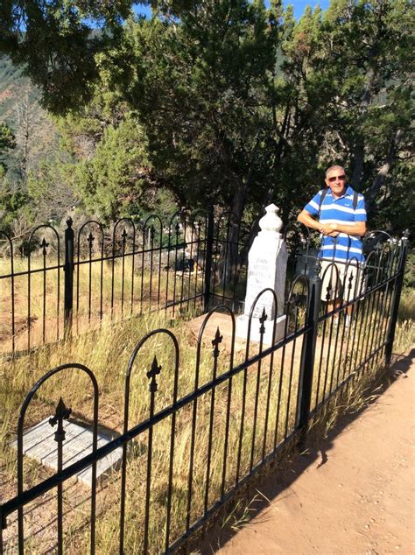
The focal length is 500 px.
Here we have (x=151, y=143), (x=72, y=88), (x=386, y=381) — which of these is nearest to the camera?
(x=386, y=381)

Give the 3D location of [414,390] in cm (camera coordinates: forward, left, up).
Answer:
(444, -184, -101)

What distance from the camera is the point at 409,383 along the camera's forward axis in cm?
459

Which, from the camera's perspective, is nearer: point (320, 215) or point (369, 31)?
point (320, 215)

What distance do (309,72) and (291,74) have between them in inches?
20.2

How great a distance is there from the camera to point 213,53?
309 inches

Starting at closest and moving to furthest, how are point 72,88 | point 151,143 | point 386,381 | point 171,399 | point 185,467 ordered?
point 185,467 → point 171,399 → point 386,381 → point 72,88 → point 151,143

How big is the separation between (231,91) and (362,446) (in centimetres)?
640

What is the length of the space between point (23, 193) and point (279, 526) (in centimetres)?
2828

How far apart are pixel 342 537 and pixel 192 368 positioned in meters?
1.92

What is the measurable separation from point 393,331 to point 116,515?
3.38 meters

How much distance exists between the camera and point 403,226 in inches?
415

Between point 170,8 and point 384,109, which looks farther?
point 384,109

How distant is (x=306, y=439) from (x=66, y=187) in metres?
19.8

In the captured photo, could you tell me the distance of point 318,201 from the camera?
505cm

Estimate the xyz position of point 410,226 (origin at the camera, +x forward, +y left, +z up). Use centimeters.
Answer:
(1101, -447, 113)

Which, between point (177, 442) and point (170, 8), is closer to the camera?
point (177, 442)

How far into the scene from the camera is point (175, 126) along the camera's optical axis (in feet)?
27.8

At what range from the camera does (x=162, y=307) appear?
20.4ft

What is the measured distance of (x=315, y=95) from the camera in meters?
8.52

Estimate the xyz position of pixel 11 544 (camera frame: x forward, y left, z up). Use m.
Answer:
(2.30, 0.90, -1.23)

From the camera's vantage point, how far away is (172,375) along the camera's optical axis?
13.5 ft

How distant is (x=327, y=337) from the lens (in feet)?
17.4
